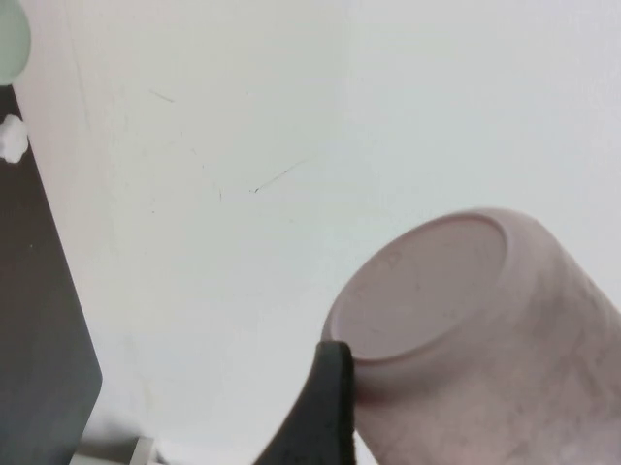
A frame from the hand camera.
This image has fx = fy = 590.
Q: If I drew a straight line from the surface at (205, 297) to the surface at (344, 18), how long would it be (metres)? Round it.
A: 0.28 m.
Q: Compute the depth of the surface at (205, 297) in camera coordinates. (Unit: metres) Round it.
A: 0.55 m.
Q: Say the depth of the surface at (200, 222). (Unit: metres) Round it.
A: 0.51 m.
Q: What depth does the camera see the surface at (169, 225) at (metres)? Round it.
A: 0.52 m.
